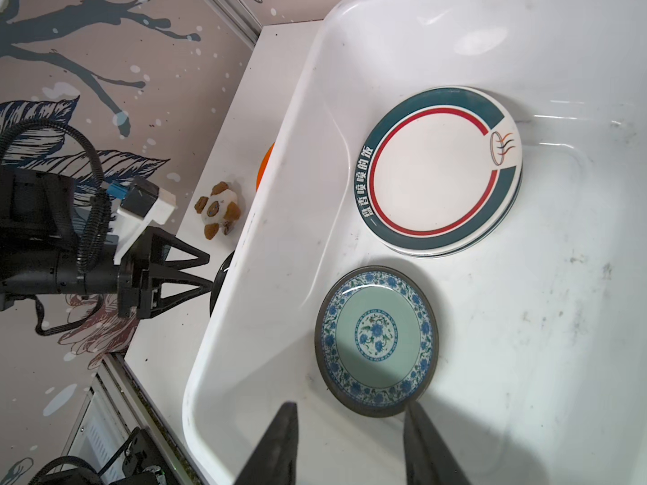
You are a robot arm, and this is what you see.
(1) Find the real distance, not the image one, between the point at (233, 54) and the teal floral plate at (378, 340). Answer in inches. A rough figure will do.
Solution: 26
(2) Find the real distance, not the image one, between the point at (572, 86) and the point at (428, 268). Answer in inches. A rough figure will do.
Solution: 8
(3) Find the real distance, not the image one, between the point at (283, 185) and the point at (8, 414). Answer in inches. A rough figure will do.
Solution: 28
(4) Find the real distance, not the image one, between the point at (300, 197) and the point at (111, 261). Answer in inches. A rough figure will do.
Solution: 9
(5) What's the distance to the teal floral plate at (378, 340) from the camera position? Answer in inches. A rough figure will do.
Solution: 14
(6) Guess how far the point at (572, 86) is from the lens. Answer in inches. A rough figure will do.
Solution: 10
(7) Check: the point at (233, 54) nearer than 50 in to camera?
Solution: Yes
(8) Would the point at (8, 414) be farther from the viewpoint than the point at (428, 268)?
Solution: Yes
